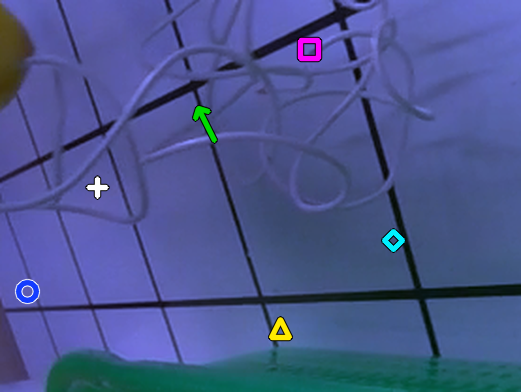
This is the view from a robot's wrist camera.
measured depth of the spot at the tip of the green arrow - 33.9 centimetres
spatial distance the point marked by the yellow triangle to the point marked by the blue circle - 32.6 centimetres
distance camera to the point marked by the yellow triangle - 33.5 centimetres
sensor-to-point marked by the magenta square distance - 27.2 centimetres
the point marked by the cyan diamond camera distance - 26.2 centimetres
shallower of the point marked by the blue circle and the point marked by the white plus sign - the point marked by the white plus sign
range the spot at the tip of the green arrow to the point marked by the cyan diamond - 12.0 centimetres
